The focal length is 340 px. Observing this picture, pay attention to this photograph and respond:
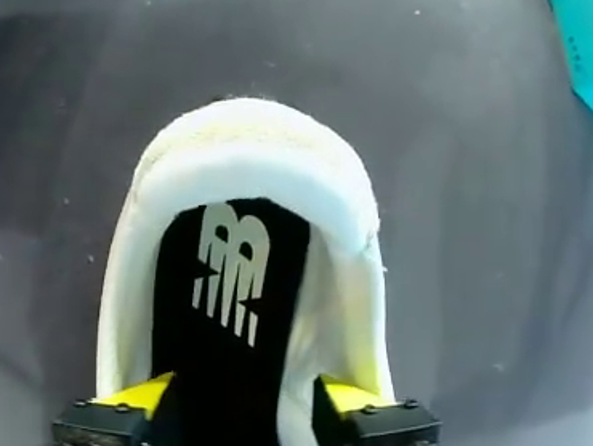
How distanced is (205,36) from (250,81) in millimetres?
41

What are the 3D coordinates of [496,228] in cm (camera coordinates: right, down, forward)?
(14.5, 0.1, 21.3)

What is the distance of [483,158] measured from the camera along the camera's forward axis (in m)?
0.213

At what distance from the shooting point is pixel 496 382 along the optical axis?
0.214m

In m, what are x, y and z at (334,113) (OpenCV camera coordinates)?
(0.023, -0.063, 0.187)

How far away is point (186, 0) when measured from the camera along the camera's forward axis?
17.0 centimetres

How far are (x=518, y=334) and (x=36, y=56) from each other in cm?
40.0

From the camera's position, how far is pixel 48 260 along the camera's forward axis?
0.485 feet

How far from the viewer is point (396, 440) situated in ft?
0.225

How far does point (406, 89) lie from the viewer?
0.200 m

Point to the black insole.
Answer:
(233, 342)

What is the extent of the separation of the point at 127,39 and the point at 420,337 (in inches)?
10.11

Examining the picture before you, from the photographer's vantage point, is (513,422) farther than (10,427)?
Yes

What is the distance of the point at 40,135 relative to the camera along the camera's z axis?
14.9cm

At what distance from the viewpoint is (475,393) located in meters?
0.209

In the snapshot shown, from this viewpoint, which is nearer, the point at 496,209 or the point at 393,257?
the point at 393,257

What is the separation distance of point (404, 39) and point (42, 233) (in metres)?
0.260

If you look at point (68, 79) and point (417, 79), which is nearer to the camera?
point (68, 79)
